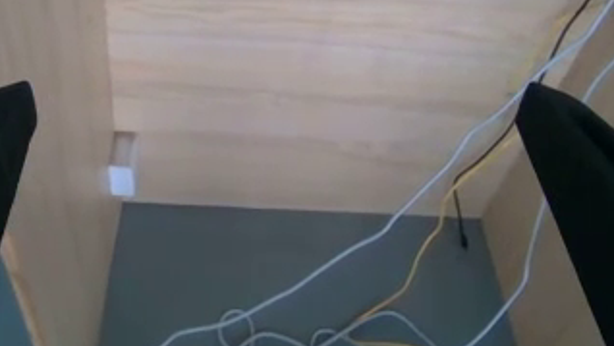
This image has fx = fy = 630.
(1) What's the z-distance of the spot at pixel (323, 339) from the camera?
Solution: 110.6 centimetres
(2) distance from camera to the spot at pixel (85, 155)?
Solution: 81.0 centimetres
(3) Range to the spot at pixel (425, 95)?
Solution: 104.8 centimetres
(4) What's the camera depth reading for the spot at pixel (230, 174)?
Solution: 115.8 centimetres
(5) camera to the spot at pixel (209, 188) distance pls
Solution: 118.4 centimetres
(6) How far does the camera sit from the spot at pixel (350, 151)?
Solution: 113.6 centimetres
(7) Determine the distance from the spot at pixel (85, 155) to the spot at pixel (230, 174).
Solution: 37.9 centimetres
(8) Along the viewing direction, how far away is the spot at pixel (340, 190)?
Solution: 121.7 centimetres
